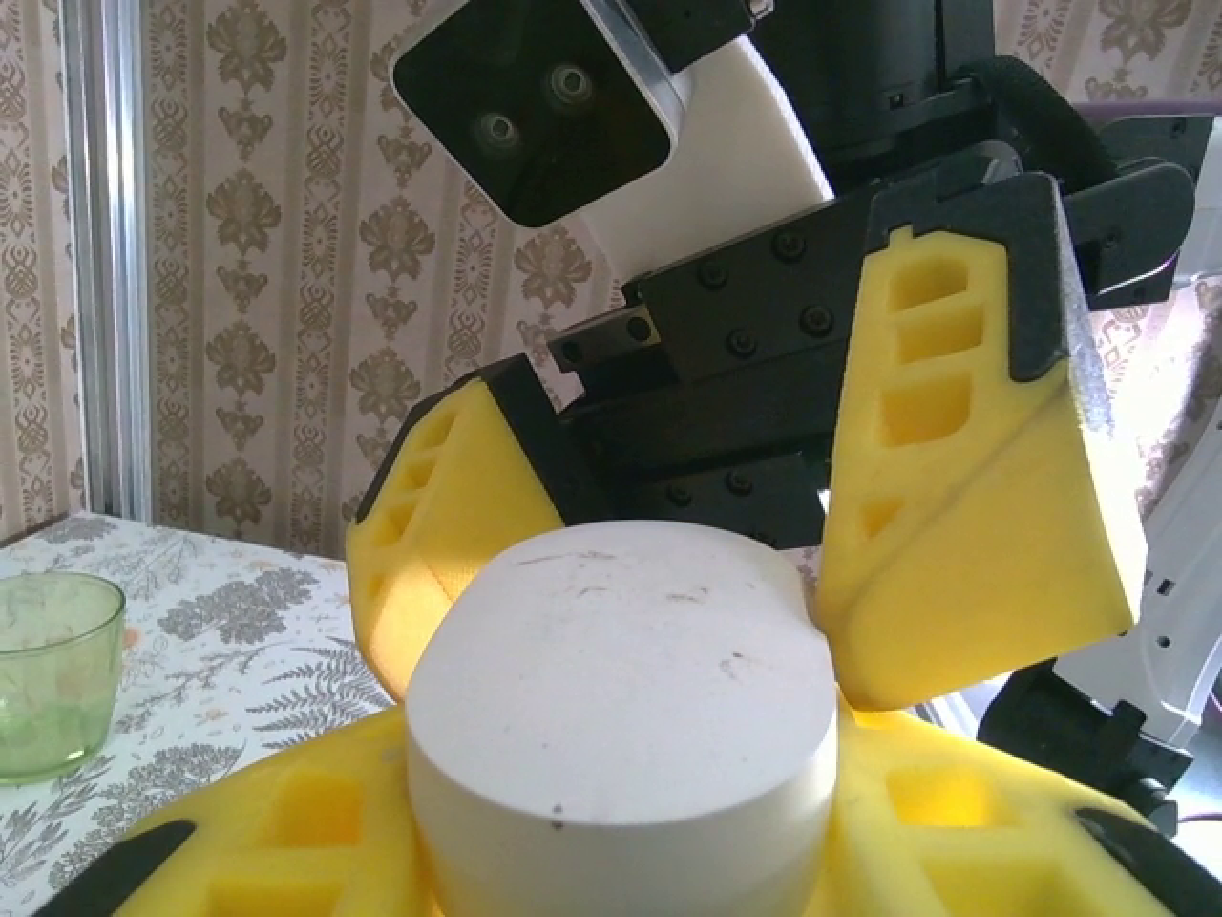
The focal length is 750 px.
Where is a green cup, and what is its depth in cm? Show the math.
Pixel: (62, 619)
Opposite edges: (63, 574), (63, 772)
Size in pixels = 772 - 574 = 198 px
Real size ≈ 11.0 cm
Depth = focal length × real size / size in pixels = 750 × 11.0 / 198 = 41.7 cm
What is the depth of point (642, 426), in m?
0.169
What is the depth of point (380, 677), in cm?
12.2
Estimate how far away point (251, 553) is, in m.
0.673
